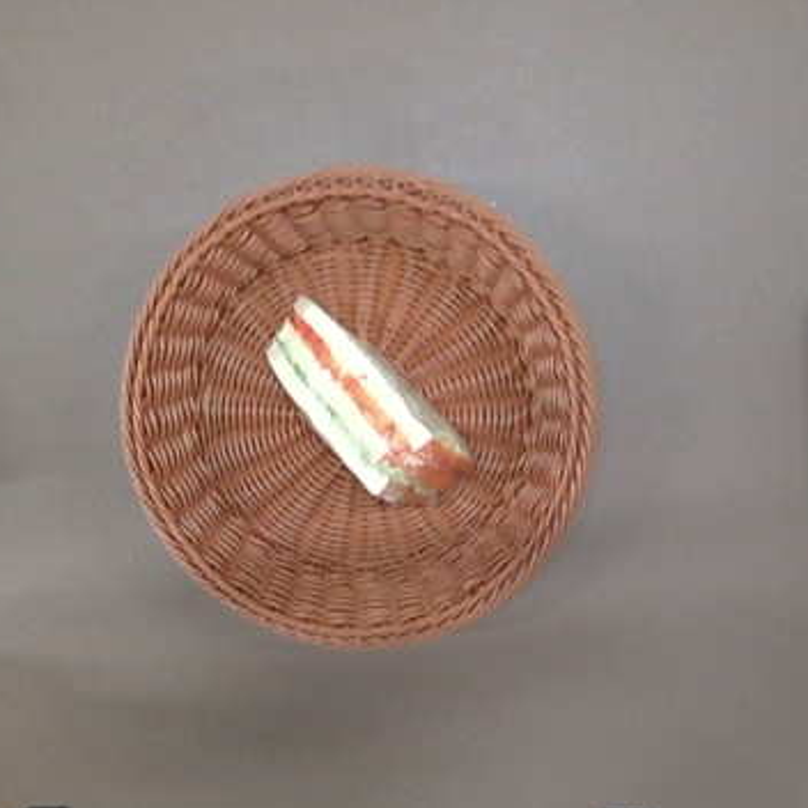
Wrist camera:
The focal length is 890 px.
The span of the basket at <196, 526> from edge to edge is 291 mm.
In this image, the depth of the basket at <196, 526> is roughly 582 mm.
